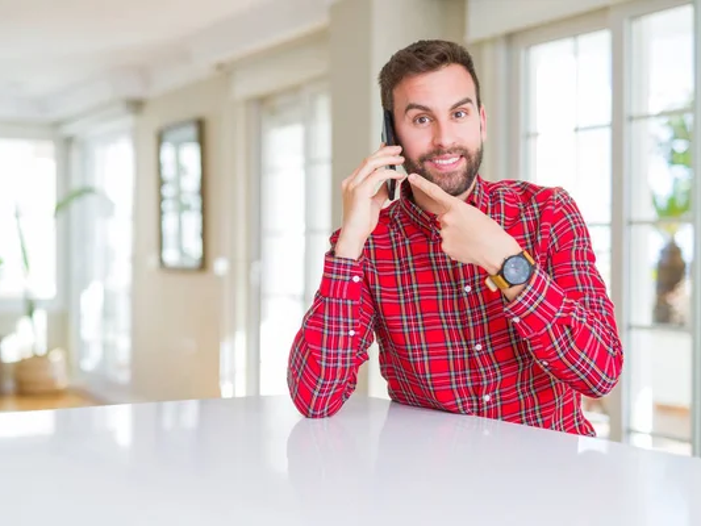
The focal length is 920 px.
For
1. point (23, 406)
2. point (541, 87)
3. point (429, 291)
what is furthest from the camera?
point (23, 406)

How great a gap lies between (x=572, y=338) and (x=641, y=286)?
6.72 ft

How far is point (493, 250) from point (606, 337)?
24 cm

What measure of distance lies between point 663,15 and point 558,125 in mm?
637

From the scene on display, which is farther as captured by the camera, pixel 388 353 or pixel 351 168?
pixel 351 168

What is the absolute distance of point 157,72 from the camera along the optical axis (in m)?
6.80

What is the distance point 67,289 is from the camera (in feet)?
28.5

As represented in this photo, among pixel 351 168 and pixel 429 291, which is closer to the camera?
pixel 429 291

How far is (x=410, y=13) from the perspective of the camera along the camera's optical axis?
161 inches

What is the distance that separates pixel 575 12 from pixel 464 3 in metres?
0.79

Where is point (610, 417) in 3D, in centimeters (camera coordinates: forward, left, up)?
(347, -98, -58)

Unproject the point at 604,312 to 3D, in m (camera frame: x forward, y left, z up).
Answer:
(1.55, -0.43, -0.08)

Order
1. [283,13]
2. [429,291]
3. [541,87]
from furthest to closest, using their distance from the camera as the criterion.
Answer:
[283,13] > [541,87] > [429,291]

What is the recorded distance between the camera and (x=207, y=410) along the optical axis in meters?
1.52

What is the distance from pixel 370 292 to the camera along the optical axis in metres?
1.71

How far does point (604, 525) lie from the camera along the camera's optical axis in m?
0.86

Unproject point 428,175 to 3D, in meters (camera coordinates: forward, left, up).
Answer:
(1.62, -0.14, 0.15)

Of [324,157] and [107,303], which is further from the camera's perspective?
[107,303]

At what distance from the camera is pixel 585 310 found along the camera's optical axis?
150cm

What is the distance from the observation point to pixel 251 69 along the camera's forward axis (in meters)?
5.55

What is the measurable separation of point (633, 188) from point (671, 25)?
0.59 m

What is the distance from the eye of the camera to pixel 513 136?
390cm

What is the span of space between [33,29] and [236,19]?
53.9 inches
